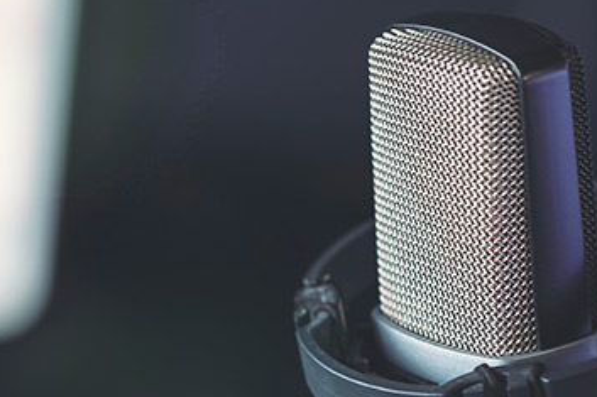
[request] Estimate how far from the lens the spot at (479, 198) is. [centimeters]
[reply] 52.4 cm
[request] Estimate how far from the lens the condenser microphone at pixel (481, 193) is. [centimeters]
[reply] 52.3 cm
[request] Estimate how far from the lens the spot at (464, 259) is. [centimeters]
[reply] 53.2 cm
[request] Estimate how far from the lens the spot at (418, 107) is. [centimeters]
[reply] 52.5 cm
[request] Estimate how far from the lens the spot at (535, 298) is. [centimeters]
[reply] 53.1 cm
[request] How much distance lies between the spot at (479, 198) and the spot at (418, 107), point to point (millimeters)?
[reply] 26 mm
